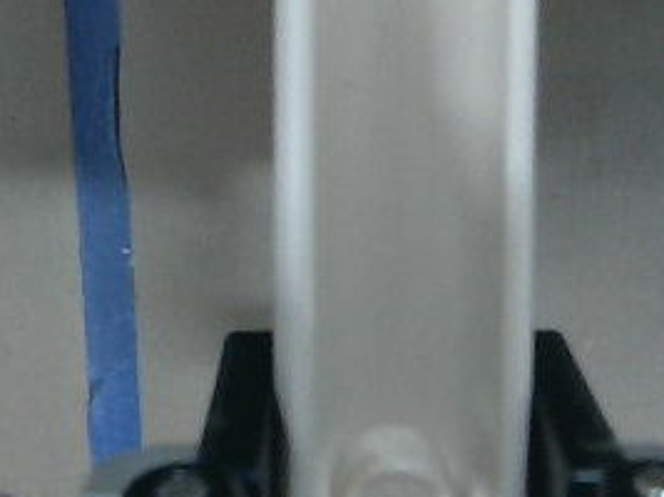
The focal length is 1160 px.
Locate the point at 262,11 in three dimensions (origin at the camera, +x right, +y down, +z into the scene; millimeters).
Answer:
(-13, -44, 211)

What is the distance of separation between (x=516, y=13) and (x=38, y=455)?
146 mm

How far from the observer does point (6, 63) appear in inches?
8.32

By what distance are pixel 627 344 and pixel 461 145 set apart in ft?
0.36

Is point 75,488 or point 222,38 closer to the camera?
point 222,38

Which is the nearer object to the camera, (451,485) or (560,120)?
(451,485)

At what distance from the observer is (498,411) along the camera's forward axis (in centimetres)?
14.3

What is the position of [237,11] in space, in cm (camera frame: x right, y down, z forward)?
(-1.7, -4.4, 21.1)

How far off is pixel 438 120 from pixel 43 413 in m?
0.13

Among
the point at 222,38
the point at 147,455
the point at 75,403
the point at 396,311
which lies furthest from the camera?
the point at 75,403

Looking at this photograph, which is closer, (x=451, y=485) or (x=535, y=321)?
(x=451, y=485)

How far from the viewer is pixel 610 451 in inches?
4.87

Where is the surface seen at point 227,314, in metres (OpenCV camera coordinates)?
(-0.021, 0.013, 0.231)

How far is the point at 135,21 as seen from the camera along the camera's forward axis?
0.21 m

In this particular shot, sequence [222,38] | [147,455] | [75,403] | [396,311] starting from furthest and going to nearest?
[75,403] > [222,38] > [396,311] > [147,455]

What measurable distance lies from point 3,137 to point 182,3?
0.04 meters

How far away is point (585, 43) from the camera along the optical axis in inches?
8.56

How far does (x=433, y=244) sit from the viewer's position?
146 mm

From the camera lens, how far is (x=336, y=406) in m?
0.15

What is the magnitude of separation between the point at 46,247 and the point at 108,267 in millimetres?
12

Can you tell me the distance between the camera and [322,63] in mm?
142

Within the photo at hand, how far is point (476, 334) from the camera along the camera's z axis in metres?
0.14
